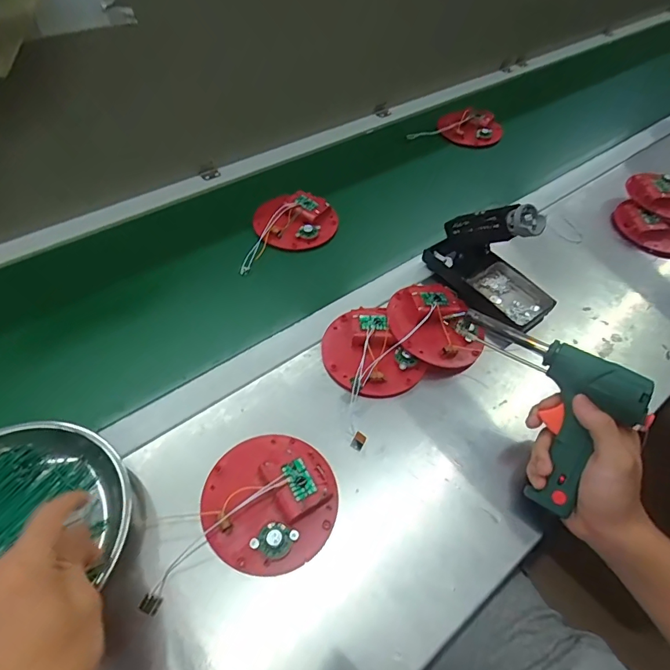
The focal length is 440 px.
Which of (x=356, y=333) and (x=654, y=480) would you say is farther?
(x=654, y=480)

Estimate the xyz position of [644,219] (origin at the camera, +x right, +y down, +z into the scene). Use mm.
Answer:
(472, -176, 676)

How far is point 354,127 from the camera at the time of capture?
3.018ft

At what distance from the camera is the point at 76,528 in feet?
1.073

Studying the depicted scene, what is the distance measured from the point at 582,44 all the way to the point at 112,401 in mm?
1374

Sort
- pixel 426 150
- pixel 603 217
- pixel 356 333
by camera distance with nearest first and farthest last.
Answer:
pixel 356 333 → pixel 603 217 → pixel 426 150

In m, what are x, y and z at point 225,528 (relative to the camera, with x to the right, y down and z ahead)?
(-0.095, 0.169, 0.387)

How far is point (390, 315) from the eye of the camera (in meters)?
0.530

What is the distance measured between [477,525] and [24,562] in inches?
13.95

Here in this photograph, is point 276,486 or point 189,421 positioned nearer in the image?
point 276,486

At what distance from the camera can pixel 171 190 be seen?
72.5cm

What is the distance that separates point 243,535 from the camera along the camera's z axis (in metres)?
0.389

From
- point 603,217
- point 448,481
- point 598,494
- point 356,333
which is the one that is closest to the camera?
point 598,494

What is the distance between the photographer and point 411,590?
378 millimetres

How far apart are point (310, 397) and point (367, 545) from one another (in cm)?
15.7

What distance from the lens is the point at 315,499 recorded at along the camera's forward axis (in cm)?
39.6

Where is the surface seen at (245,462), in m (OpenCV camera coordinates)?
(-0.085, 0.122, 0.422)

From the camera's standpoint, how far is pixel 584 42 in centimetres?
114.4

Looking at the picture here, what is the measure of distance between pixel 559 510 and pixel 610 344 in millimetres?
257

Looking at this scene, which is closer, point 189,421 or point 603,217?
point 189,421

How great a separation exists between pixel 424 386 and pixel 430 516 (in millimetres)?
136

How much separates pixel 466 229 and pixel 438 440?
0.266 m

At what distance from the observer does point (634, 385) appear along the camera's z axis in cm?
37.7
